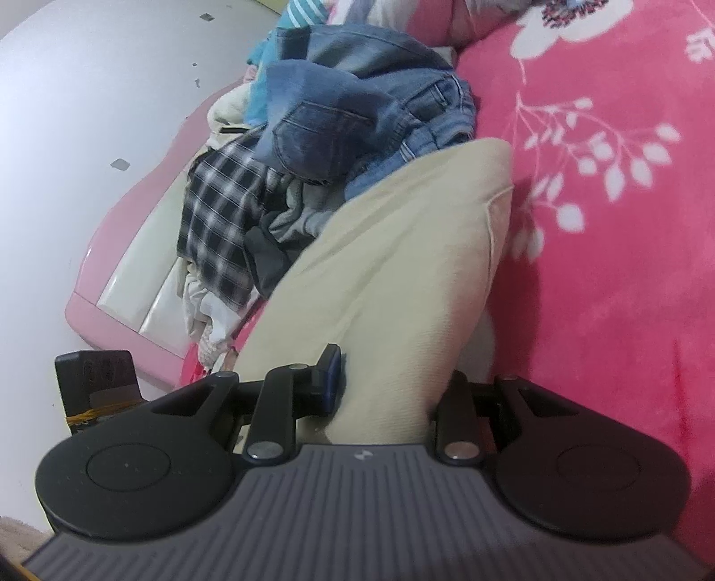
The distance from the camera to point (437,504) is 4.3 cm.
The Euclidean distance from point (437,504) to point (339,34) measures 48.9 cm.
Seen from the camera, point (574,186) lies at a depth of 15.9 cm.
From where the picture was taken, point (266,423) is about 6.5 cm away.
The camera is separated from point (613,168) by 13.7 cm.
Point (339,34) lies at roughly 36.8 cm from the camera.
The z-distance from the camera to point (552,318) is 13.4 cm.
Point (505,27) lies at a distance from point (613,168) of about 39.3 cm.
